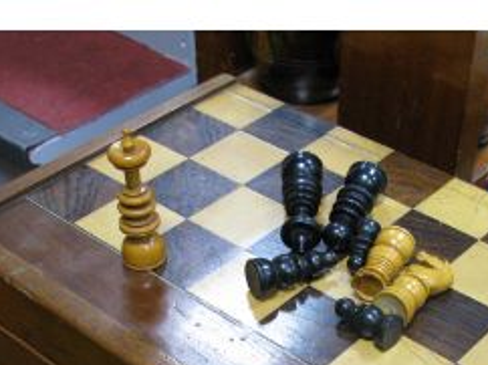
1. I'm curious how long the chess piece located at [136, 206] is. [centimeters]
8.7cm
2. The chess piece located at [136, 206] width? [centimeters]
2.4cm
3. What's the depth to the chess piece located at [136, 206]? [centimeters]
87.4cm
